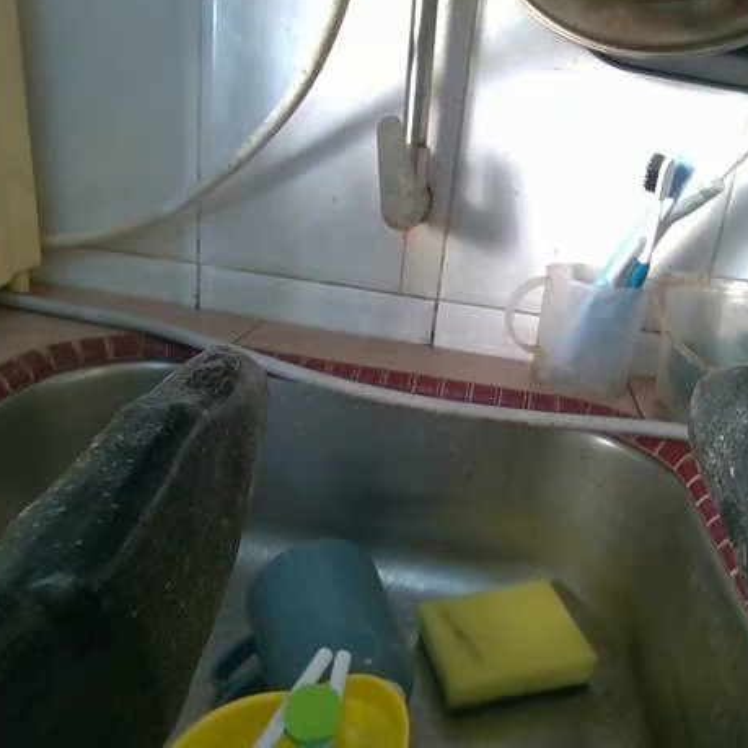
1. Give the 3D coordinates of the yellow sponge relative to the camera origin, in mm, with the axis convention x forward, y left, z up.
(400, -54, -179)
